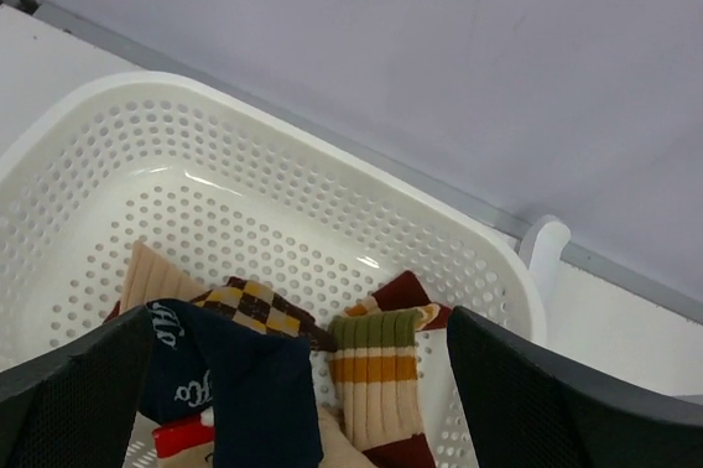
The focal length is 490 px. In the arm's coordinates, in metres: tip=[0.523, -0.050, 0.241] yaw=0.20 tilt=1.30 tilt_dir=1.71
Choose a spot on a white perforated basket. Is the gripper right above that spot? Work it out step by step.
White perforated basket: at (37, 250)
Where the gripper would land: (253, 388)
Offset right in the picture ≈ -0.145 m
Offset up in the picture ≈ 0.101 m
Picture right, in the arm's axes = (cos(yaw), sin(yaw)) = (cos(0.20), sin(0.20)) = (0.980, 0.199)
Picture up, in the arm's axes = (-sin(yaw), cos(yaw)) = (-0.199, 0.980)
Move = offset right × picture right + offset up × picture up = -0.145 × (0.980, 0.199) + 0.101 × (-0.199, 0.980) = (-0.162, 0.070) m
New position = tip + move = (0.523, -0.050) + (-0.162, 0.070) = (0.361, 0.020) m
Distance to move = √((-0.162)² + 0.070²) = 0.176 m
Lined up (within 0.02 m)? 0.176 ≥ 0.02, so no
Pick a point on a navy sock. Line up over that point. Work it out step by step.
Navy sock: at (243, 410)
Where the gripper would land: (253, 388)
Offset right in the picture ≈ -0.004 m
Offset up in the picture ≈ -0.011 m
Picture right, in the arm's axes = (cos(yaw), sin(yaw)) = (cos(0.20), sin(0.20)) = (0.980, 0.199)
Picture up, in the arm's axes = (-sin(yaw), cos(yaw)) = (-0.199, 0.980)
Move = offset right × picture right + offset up × picture up = -0.004 × (0.980, 0.199) + (-0.011) × (-0.199, 0.980) = (-0.002, -0.012) m
New position = tip + move = (0.523, -0.050) + (-0.002, -0.012) = (0.521, -0.062) m
Distance to move = √((-0.002)² + (-0.012)²) = 0.012 m
Already lined up (within 0.02 m)? 0.012 < 0.02, so yes
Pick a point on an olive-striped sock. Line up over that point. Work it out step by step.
Olive-striped sock: at (378, 374)
Where the gripper would land: (253, 388)
Offset right in the picture ≈ 0.088 m
Offset up in the picture ≈ 0.021 m
Picture right, in the arm's axes = (cos(yaw), sin(yaw)) = (cos(0.20), sin(0.20)) = (0.980, 0.199)
Picture up, in the arm's axes = (-sin(yaw), cos(yaw)) = (-0.199, 0.980)
Move = offset right × picture right + offset up × picture up = 0.088 × (0.980, 0.199) + 0.021 × (-0.199, 0.980) = (0.082, 0.038) m
New position = tip + move = (0.523, -0.050) + (0.082, 0.038) = (0.605, -0.012) m
Distance to move = √(0.082² + 0.038²) = 0.090 m
Already lined up (within 0.02 m)? 0.090 ≥ 0.02, so no
